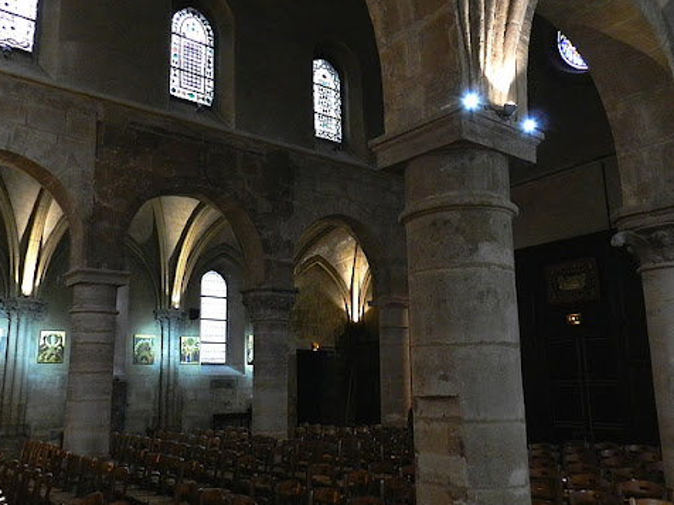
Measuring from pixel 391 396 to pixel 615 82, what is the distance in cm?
820

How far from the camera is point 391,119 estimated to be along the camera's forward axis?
499cm

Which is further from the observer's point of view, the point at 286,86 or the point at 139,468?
the point at 286,86

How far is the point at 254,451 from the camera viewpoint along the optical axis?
959 cm

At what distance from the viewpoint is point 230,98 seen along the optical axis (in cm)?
1300

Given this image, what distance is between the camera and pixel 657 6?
7429mm

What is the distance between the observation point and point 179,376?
19048mm

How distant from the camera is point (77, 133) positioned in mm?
10737

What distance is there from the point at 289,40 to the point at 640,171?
28.6ft

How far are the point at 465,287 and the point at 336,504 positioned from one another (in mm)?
2475

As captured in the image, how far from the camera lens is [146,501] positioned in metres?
7.07

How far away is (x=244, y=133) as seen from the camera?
12755 millimetres

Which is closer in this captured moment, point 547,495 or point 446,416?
point 446,416

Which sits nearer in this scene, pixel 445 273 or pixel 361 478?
pixel 445 273

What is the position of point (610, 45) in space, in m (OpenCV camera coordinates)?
(3.10, -2.34, 7.52)

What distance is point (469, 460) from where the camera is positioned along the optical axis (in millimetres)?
4103

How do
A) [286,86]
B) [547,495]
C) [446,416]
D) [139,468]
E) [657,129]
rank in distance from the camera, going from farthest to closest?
[286,86] → [139,468] → [657,129] → [547,495] → [446,416]

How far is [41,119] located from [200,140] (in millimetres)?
2819

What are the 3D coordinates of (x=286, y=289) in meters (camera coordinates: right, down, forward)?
(-0.96, 0.70, 12.43)

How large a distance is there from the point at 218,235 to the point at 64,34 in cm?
929

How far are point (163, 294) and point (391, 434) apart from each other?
9269mm

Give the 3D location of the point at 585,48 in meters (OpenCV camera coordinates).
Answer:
(2.86, -2.34, 7.63)

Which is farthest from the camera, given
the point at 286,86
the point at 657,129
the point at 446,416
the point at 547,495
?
the point at 286,86
